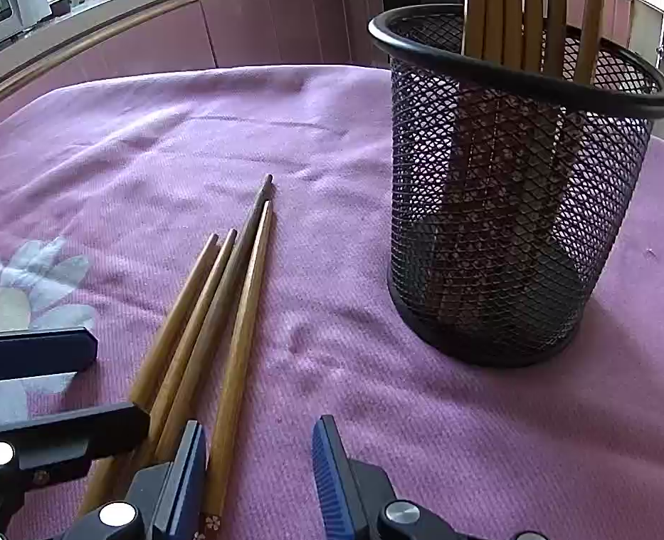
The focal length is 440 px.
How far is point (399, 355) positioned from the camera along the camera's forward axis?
5.50 inches

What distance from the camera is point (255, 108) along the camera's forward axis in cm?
28.7

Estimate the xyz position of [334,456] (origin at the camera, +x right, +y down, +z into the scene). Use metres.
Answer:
(0.001, 0.043, 0.094)

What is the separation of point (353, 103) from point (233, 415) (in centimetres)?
21.6

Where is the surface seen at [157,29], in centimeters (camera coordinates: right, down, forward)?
(-33.3, -51.4, 75.9)

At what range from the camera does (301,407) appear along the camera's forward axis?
12.8cm

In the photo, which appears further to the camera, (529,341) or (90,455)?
(529,341)

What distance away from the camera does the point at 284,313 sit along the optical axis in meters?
0.155

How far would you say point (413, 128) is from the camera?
111mm

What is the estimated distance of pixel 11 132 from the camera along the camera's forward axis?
0.344m

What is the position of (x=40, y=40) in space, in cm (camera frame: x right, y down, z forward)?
(-43.7, -39.2, 51.5)

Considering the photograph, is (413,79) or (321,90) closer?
(413,79)

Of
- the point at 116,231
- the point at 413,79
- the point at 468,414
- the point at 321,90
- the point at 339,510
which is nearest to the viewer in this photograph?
the point at 339,510

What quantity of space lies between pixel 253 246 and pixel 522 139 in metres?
0.121

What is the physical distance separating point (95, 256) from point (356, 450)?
15.1 cm

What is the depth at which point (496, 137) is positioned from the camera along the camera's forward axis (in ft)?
0.295

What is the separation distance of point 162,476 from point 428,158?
10.1 cm

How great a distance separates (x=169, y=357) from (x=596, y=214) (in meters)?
0.139

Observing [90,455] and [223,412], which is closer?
[90,455]

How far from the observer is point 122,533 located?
0.061 meters

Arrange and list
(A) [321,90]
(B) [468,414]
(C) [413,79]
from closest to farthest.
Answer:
1. (C) [413,79]
2. (B) [468,414]
3. (A) [321,90]

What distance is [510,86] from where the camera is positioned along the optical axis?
0.075 m

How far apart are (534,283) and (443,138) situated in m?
0.047
